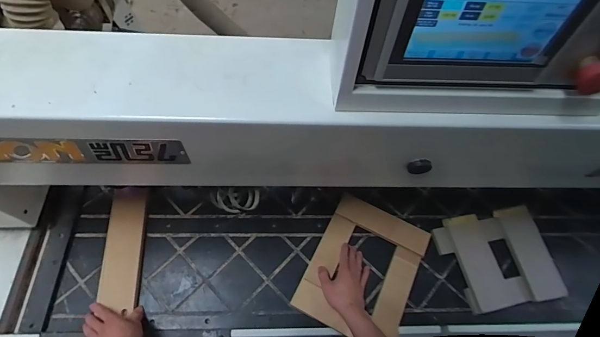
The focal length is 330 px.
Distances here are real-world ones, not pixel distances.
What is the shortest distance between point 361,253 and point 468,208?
42.3 centimetres

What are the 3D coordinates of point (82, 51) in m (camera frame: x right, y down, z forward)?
(-0.281, -0.151, 0.432)

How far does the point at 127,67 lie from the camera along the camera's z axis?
43.0cm

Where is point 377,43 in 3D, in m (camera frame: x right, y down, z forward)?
(0.083, -0.134, 0.358)

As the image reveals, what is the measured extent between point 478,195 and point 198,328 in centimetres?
82.1

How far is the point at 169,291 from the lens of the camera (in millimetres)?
764

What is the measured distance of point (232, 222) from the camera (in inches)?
33.21

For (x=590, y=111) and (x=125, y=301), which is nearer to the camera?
(x=590, y=111)

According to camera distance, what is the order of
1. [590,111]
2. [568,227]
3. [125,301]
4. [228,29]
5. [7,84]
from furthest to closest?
[228,29], [568,227], [125,301], [590,111], [7,84]

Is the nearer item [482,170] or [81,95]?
[81,95]

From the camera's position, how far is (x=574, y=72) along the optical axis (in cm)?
40.9

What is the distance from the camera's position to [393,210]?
901mm

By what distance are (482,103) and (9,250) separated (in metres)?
1.041

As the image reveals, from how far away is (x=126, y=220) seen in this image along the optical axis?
816 millimetres

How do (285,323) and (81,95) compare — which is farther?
(285,323)

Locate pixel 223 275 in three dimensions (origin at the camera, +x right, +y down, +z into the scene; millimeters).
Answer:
(-180, 253, 789)

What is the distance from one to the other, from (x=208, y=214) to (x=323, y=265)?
0.314 m

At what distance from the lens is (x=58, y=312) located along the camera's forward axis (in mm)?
727

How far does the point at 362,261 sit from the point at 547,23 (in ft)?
1.998

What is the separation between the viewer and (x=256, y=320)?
0.757 m

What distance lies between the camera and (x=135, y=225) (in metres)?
0.811

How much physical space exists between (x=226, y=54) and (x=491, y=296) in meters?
0.815

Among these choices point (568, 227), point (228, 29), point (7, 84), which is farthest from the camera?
point (228, 29)
